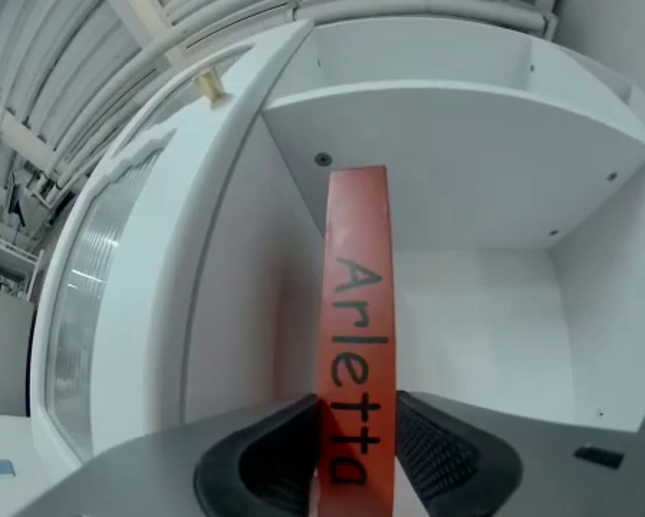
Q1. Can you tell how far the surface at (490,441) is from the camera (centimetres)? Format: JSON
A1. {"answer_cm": 3.3}

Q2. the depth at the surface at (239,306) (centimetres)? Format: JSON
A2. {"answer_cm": 12.2}

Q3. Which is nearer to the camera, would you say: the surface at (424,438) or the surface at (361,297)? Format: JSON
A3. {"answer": "surface at (424,438)"}

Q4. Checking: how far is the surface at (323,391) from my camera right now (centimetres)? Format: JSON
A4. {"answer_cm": 8.8}

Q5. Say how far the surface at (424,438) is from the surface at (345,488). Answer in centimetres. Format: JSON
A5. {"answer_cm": 5.3}

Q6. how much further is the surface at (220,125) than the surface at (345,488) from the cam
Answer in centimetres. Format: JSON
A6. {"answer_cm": 5.0}

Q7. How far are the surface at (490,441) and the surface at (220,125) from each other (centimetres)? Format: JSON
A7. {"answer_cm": 18.2}

